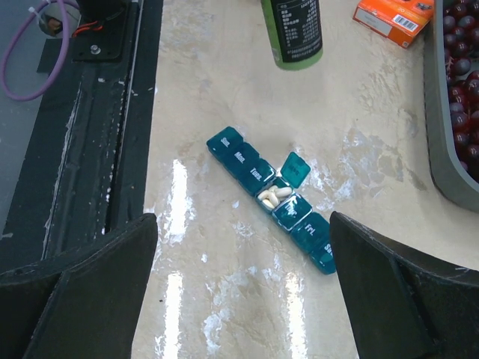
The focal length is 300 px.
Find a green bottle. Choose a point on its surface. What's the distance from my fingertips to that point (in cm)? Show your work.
Where the fingertips would meet: at (242, 219), depth: about 14.9 cm
Green bottle: at (293, 24), depth: about 25.0 cm
Ahead = object depth - fingertip depth = 25.0 - 14.9 = 10.1 cm
Right of the fingertips: about 4.3 cm
Down from the fingertips: about -15.5 cm
Total distance = sqrt(ahead^2 + right^2 + down^2) = sqrt(10.1^2 + 4.3^2 + (-15.5)^2) = 19.0 cm
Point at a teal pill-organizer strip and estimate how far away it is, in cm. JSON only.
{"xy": [308, 229], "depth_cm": 30.8}
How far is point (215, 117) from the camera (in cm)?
39.2
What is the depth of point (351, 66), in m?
0.43
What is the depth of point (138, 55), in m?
0.44
